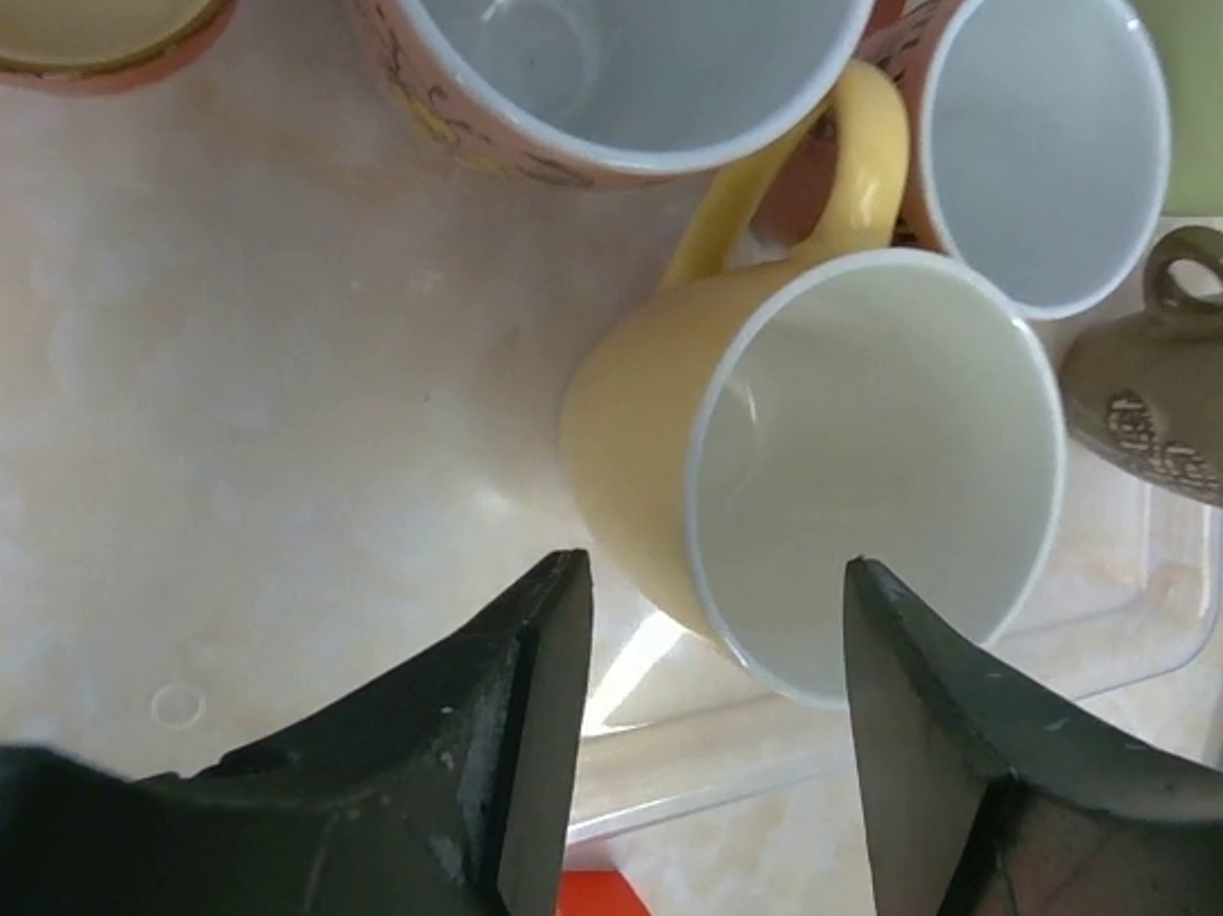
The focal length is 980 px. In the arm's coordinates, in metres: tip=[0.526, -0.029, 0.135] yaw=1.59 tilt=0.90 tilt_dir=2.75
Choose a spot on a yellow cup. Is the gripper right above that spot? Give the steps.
Yellow cup: at (864, 435)
Where the gripper would land: (684, 573)
Error right in the picture ≈ 0.058 m
Error up in the picture ≈ 0.020 m
Picture right, in the arm's axes = (cos(yaw), sin(yaw)) = (cos(1.59), sin(1.59)) = (-0.019, 1.000)
Picture up, in the arm's axes = (-sin(yaw), cos(yaw)) = (-1.000, -0.019)
Move = error right × picture right + error up × picture up = 0.058 × (-0.019, 1.000) + 0.020 × (-1.000, -0.019) = (-0.021, 0.058) m
Target = tip + move = (0.526, -0.029) + (-0.021, 0.058) = (0.505, 0.029) m
Length of the move = √((-0.021)² + 0.058²) = 0.062 m
Lined up (within 0.02 m)? 0.062 ≥ 0.02, so no
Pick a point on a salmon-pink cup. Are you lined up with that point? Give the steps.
Salmon-pink cup: at (604, 50)
Where the gripper would land: (684, 573)
Error right in the picture ≈ 0.018 m (measured parallel to the ground, though from here the point appears left of the landing spot)
Error up in the picture ≈ 0.112 m
Picture right, in the arm's axes = (cos(yaw), sin(yaw)) = (cos(1.59), sin(1.59)) = (-0.019, 1.000)
Picture up, in the arm's axes = (-sin(yaw), cos(yaw)) = (-1.000, -0.019)
Move = error right × picture right + error up × picture up = 0.018 × (-0.019, 1.000) + 0.112 × (-1.000, -0.019) = (-0.112, 0.016) m
Target = tip + move = (0.526, -0.029) + (-0.112, 0.016) = (0.414, -0.013) m
Length of the move = √((-0.112)² + 0.016²) = 0.113 m
Lined up (within 0.02 m)? 0.113 ≥ 0.02, so no
